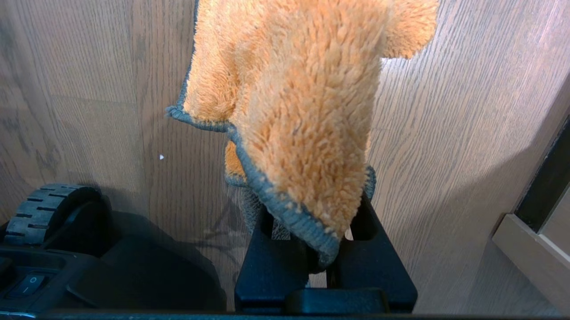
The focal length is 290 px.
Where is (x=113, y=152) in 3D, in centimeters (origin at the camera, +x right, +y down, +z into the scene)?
(-27.5, -1.8, 45.3)

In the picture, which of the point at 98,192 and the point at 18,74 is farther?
the point at 98,192

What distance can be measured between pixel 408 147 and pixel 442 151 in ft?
0.171

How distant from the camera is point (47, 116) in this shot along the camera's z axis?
16.95 inches

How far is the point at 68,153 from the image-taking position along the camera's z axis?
1.498 feet

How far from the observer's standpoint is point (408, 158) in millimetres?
429

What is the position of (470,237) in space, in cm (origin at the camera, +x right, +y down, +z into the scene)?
(31.8, 12.7, 48.6)

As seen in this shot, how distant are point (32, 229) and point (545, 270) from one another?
2.328ft

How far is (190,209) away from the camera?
1.616 ft

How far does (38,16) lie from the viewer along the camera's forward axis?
0.369m

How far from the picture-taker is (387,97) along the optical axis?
1.274ft

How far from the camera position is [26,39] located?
1.255 feet

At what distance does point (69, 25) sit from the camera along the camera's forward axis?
371 mm

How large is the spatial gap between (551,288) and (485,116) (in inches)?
10.35

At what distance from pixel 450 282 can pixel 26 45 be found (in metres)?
0.784
